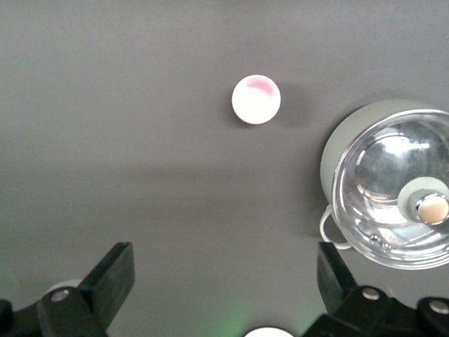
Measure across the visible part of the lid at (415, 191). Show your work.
Physical size ≈ 23.6 cm
Opposite edges: (415, 110), (415, 268)
Apparent size = 268 - 110 = 158 px
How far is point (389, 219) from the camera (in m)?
0.52
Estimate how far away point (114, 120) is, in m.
0.62
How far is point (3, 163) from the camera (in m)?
0.67
